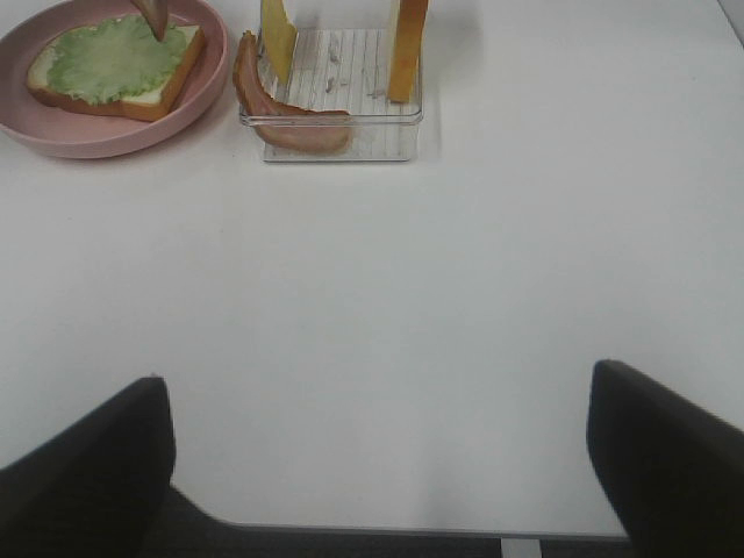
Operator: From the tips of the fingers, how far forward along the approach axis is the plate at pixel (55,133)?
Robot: 15 inches
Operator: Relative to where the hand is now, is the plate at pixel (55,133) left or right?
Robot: left
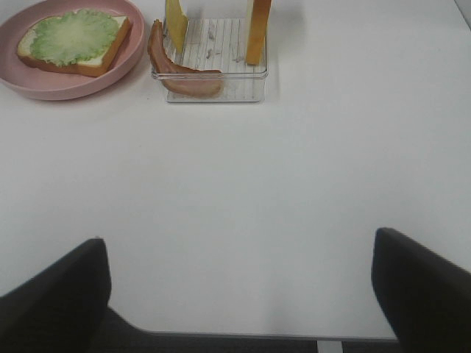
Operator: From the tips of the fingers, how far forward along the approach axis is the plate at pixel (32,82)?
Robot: 15 inches
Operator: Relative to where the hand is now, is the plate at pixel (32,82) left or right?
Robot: left
